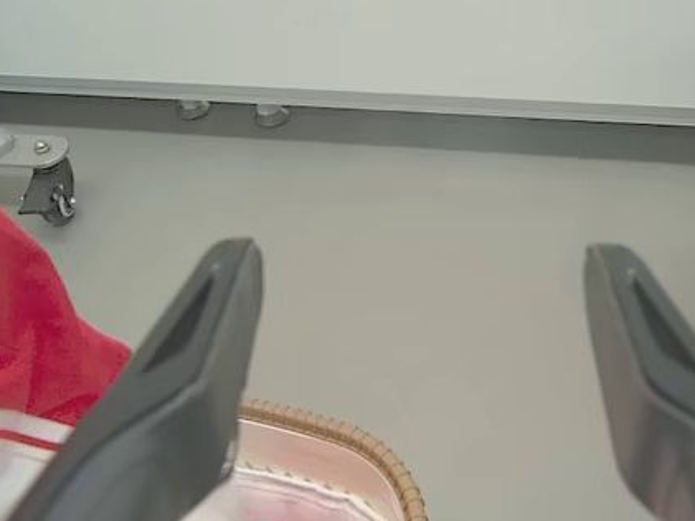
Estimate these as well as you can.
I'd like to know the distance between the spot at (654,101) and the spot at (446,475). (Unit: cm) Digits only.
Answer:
39.4
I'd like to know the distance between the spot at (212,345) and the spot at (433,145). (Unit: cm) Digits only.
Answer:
77.3
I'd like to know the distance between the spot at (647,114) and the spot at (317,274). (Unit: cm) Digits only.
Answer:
34.1
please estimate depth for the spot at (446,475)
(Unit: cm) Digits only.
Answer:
57.8
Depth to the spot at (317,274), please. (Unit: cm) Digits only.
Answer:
73.2
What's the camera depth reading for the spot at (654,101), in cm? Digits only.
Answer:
72.6
